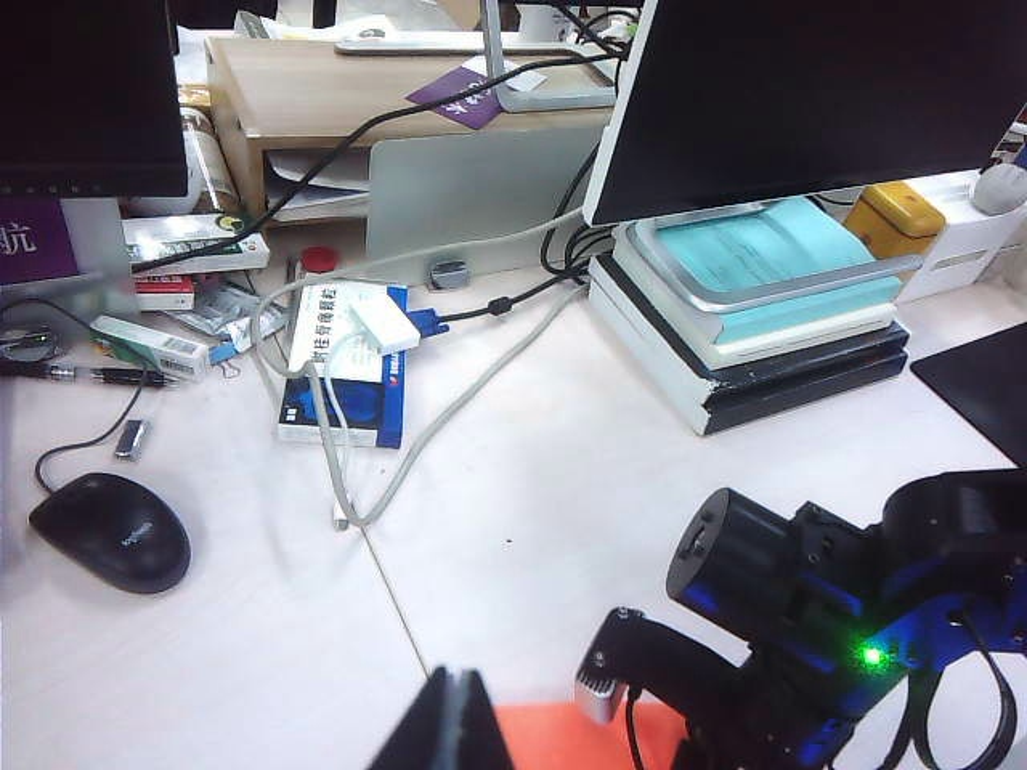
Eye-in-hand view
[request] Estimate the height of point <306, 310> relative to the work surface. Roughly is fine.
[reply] Relative to the work surface, the height of point <306, 310> is 2 centimeters.
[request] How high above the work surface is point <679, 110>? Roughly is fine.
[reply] Measured up from the work surface, point <679, 110> is at 27 centimeters.
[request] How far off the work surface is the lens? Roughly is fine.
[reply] The lens's height over the work surface is 48 centimeters.
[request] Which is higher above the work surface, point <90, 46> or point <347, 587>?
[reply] The one that's higher is point <90, 46>.
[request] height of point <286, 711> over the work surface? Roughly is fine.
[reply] Measured up from the work surface, point <286, 711> is at 0 centimeters.
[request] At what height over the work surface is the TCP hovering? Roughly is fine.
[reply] To bring its tips level with the work surface, the hand must descend 38 centimeters.
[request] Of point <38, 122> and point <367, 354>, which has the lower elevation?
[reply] The one that's lower is point <367, 354>.
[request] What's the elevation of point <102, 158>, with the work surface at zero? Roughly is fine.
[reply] Measured up from the work surface, point <102, 158> is at 27 centimeters.
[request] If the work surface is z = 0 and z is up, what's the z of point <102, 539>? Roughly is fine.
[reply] Point <102, 539> is 3 centimeters above the work surface.
